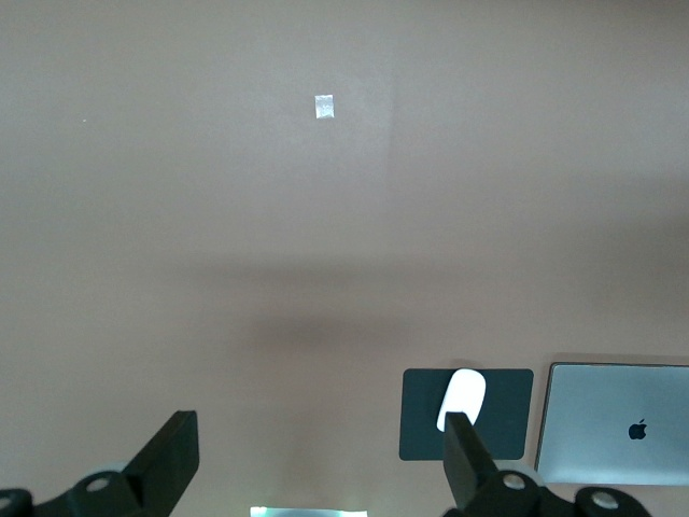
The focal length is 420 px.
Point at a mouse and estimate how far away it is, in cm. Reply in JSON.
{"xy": [463, 399], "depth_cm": 64.6}
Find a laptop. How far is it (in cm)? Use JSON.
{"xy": [619, 435], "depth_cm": 67.8}
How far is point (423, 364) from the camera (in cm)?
64.8
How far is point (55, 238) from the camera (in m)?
0.59
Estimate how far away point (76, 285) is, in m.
0.61
